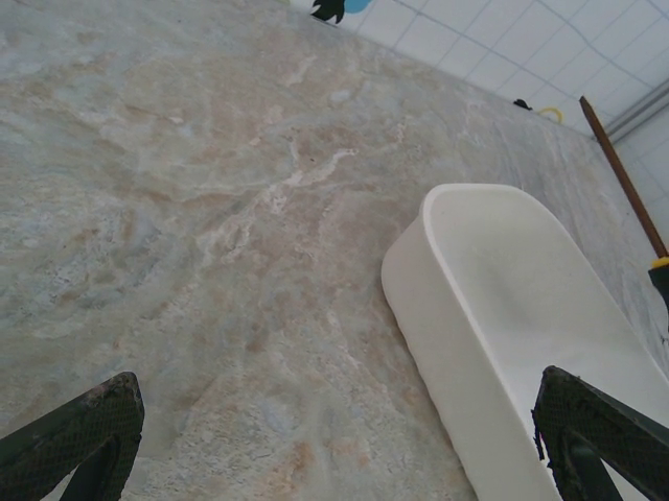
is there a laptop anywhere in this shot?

No, there's no laptop in view.

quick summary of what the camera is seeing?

A white container with rounded corners sits on a marbled stone-look surface, with dark gripper fingers at the bottom edges, a brown stick at the right and white tiles behind.

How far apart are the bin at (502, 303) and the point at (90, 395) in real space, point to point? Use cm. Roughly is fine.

32 cm.

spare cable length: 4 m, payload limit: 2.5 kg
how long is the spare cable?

4 m

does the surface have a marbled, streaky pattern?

Yes, it does.

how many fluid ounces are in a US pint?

There are 16 US fluid ounces in a US pint.

